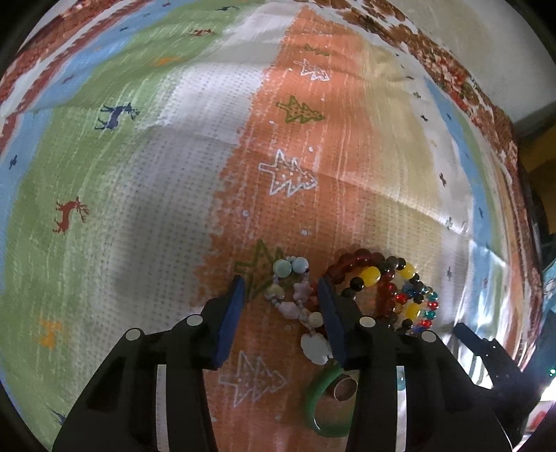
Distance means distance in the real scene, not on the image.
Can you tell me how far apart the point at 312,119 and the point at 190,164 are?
10.8 centimetres

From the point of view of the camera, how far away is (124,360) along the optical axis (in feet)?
0.15

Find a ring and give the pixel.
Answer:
(343,387)

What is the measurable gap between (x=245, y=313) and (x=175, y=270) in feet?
0.15

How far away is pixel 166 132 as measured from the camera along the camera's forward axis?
0.12 meters

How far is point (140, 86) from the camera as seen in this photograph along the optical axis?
11.9cm

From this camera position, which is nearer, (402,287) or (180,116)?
(180,116)

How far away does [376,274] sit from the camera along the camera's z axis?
0.13 meters

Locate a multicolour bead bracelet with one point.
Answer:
[422,306]

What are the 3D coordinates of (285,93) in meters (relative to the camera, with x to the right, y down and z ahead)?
(0.003, -0.120, 0.162)

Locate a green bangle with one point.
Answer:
(321, 410)

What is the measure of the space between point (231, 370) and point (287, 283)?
6.3 centimetres

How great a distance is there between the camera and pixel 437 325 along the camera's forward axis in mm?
157

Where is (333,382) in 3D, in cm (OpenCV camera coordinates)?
(3.5, 10.4, 11.5)

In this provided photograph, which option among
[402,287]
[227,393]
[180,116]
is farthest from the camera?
[402,287]

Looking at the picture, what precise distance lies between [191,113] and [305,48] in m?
0.18

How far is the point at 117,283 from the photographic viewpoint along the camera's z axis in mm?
90

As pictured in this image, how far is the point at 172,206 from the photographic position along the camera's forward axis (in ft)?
0.37

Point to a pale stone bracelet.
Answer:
(295,298)

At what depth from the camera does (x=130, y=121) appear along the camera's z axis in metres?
0.11

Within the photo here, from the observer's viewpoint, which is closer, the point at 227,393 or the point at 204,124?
the point at 227,393
